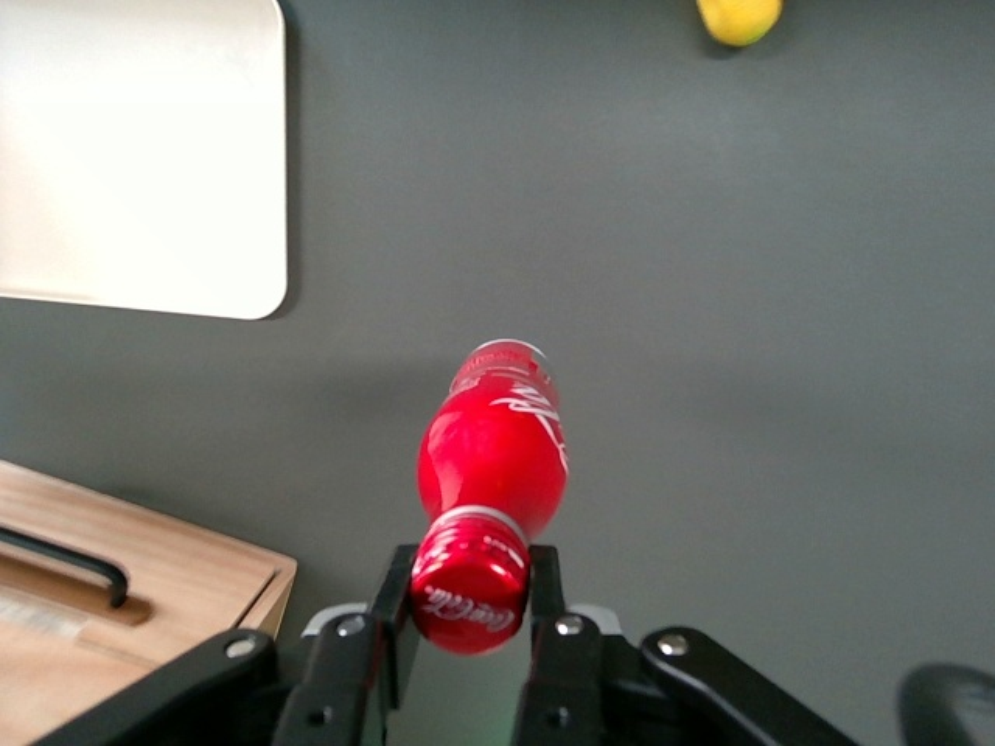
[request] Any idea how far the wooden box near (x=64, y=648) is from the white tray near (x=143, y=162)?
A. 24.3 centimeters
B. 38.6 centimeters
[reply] B
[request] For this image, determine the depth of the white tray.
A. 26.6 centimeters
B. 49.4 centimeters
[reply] B
